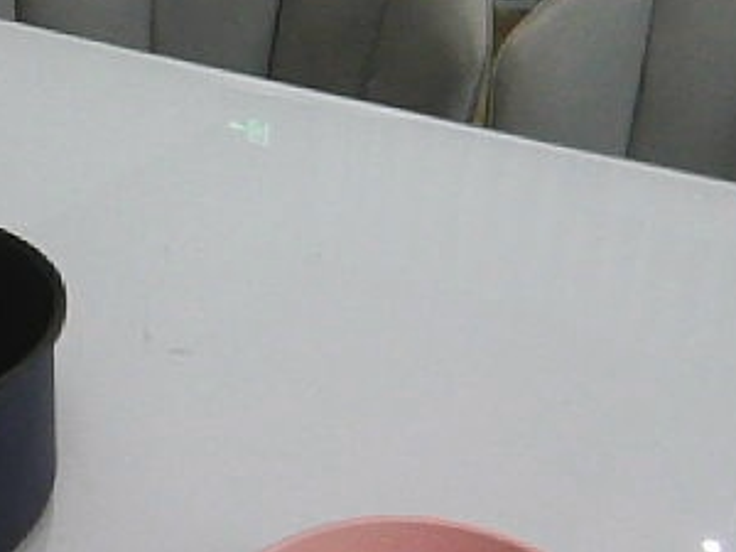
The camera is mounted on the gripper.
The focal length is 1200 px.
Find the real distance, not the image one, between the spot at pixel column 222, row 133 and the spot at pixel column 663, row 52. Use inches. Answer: 18.1
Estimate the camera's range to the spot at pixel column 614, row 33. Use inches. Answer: 42.8
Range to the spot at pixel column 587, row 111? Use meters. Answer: 1.093
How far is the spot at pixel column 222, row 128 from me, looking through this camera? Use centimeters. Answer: 85.1
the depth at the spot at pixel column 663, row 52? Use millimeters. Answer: 1098
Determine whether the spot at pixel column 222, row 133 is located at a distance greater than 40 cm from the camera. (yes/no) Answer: yes
